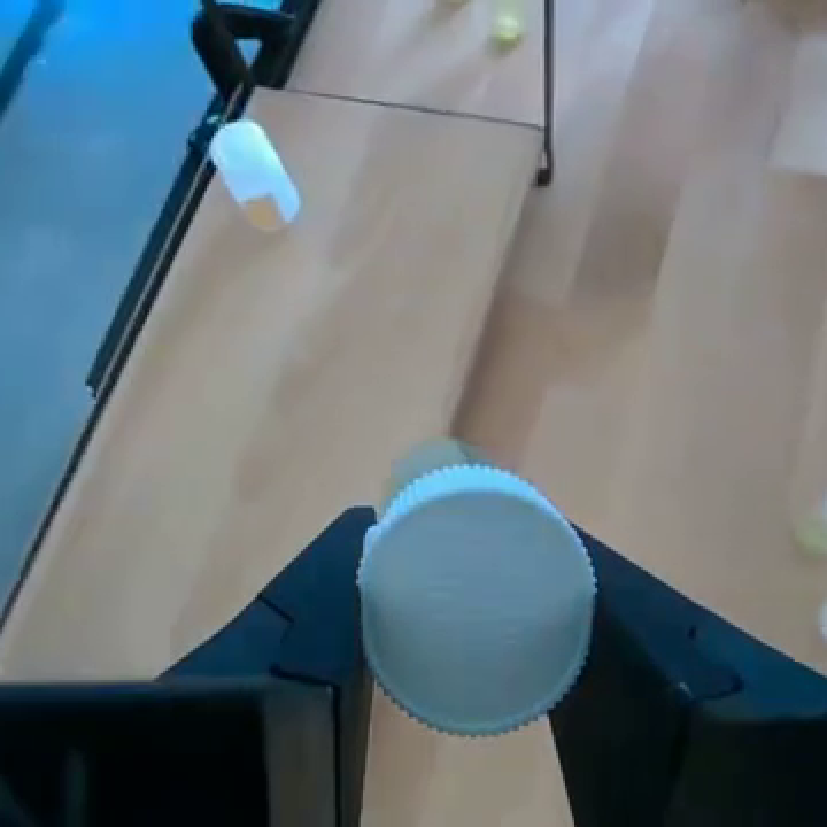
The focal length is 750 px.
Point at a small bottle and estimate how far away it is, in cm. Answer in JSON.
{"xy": [244, 157], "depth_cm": 39.9}
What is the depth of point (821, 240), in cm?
43.7
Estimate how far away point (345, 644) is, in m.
0.066
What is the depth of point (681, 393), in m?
0.421
